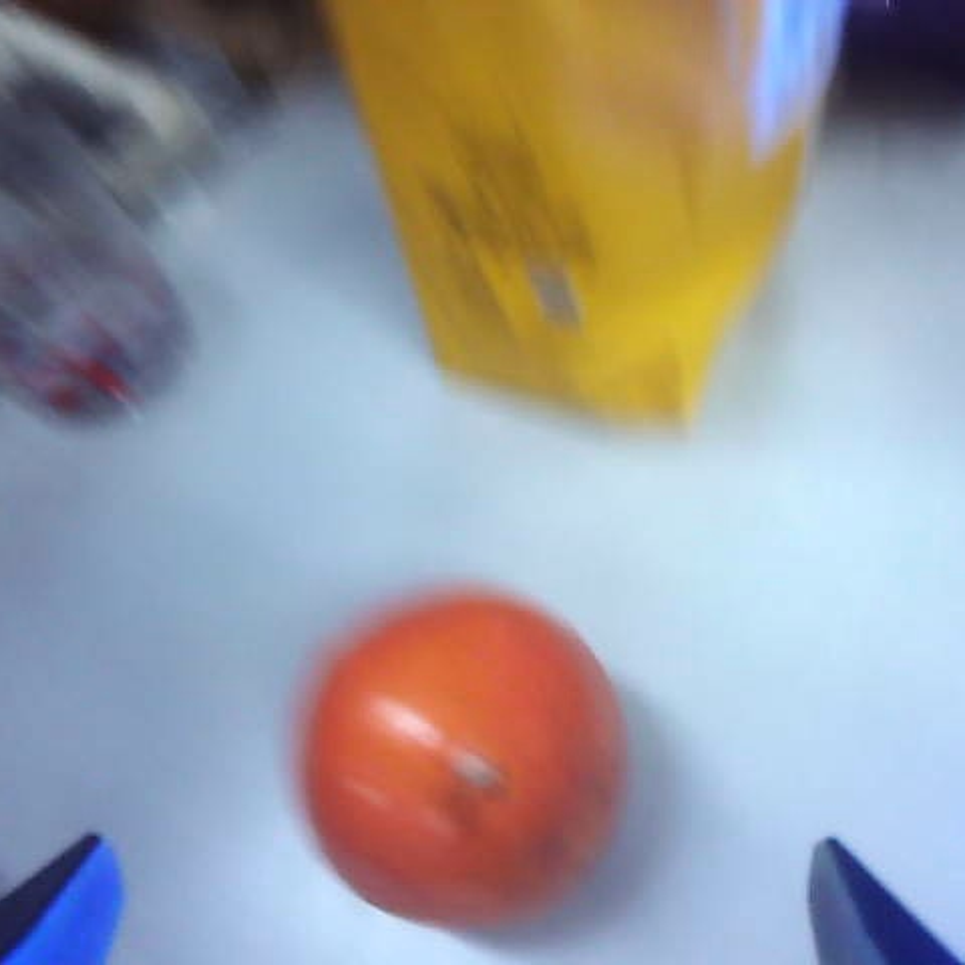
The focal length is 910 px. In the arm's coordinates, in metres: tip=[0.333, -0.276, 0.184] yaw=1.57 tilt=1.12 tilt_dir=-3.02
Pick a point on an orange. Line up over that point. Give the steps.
Orange: pixel (461, 754)
Where the gripper would land: below the image
Offset right in the image ≈ -0.027 m
Offset up in the image ≈ 0.036 m
Image right, in the arm's axes = (cos(yaw), sin(yaw)) = (cos(1.57), sin(1.57)) = (0.001, 1.000)
Image up, in the arm's axes = (-sin(yaw), cos(yaw)) = (-1.000, 0.001)
Move = offset right × image right + offset up × image up = -0.027 × (0.001, 1.000) + 0.036 × (-1.000, 0.001) = (-0.036, -0.027) m
Target = tip + move = (0.333, -0.276) + (-0.036, -0.027) = (0.297, -0.303) m
Length of the move = √((-0.036)² + (-0.027)²) = 0.045 m
Lined up to begin with (within 0.02 m)? 0.045 ≥ 0.02, so no
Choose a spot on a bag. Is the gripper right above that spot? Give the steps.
Bag: pixel (582, 202)
Where the gripper would land: below the image
Offset right in the image ≈ 0.003 m
Offset up in the image ≈ 0.162 m
Image right, in the arm's axes = (cos(yaw), sin(yaw)) = (cos(1.57), sin(1.57)) = (0.001, 1.000)
Image up, in the arm's axes = (-sin(yaw), cos(yaw)) = (-1.000, 0.001)
Move = offset right × image right + offset up × image up = 0.003 × (0.001, 1.000) + 0.162 × (-1.000, 0.001) = (-0.162, 0.003) m
Target = tip + move = (0.333, -0.276) + (-0.162, 0.003) = (0.171, -0.273) m
Length of the move = √((-0.162)² + 0.003²) = 0.162 m
Lined up (within 0.02 m)? 0.162 ≥ 0.02, so no
